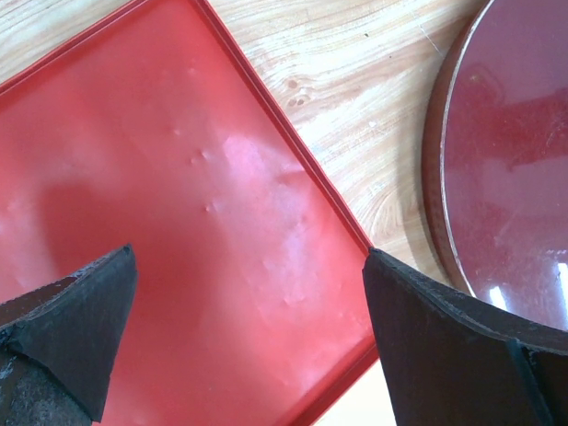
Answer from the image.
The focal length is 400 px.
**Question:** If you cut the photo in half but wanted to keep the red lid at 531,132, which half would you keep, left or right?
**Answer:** Right

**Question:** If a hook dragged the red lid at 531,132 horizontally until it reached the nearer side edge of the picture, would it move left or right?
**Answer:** Right

